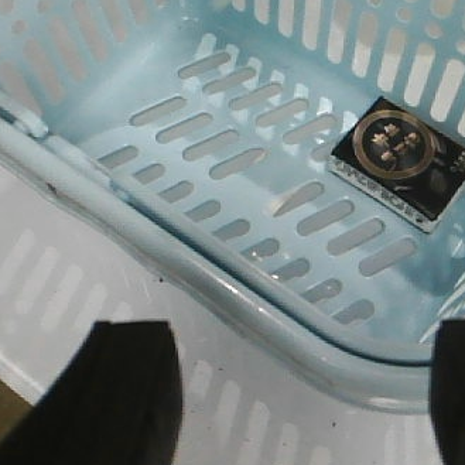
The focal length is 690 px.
answer left or right: which way must the small dark packet move to be horizontally centred in the image?

left

Would the robot find the small dark packet too wide for its fingers, which open to 4 cm? Yes or no?

Yes

